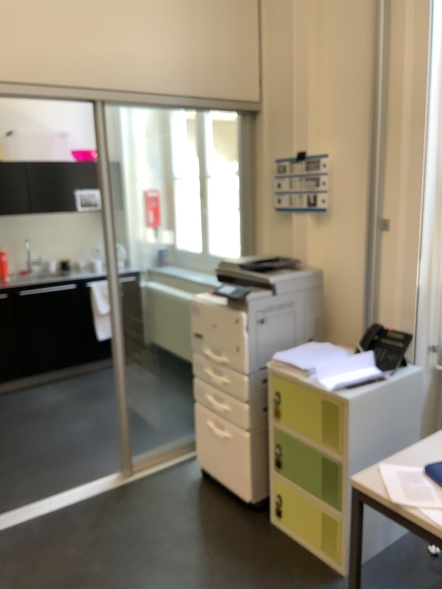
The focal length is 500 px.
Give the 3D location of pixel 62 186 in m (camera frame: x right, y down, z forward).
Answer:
(-1.38, -0.89, 4.37)

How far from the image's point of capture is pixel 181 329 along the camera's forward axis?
464cm

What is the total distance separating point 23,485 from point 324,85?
2.70 meters

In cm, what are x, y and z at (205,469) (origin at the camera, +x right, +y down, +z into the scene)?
(-8, 101, 279)

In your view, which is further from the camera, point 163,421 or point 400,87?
point 163,421

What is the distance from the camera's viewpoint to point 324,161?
8.61 feet

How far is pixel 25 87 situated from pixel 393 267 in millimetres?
1881

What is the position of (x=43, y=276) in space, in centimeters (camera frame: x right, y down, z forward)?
(-153, -10, 434)

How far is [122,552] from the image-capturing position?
7.45 ft

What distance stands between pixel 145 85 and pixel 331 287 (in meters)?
1.45

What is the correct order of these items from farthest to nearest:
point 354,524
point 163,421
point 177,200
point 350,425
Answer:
point 177,200 → point 163,421 → point 350,425 → point 354,524

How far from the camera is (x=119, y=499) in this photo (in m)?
2.66

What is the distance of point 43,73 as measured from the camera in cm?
227

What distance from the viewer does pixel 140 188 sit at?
16.1 ft

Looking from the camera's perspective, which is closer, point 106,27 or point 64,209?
point 106,27

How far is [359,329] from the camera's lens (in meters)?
2.49

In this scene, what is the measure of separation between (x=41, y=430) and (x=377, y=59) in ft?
9.95

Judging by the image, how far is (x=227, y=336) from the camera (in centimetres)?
245

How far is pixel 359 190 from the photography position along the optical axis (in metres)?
2.49

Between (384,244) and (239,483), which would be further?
(239,483)

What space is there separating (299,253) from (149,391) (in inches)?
76.5

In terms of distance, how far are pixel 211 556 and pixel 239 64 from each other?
8.40 ft

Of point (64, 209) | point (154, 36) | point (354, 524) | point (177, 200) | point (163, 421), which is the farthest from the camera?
point (177, 200)
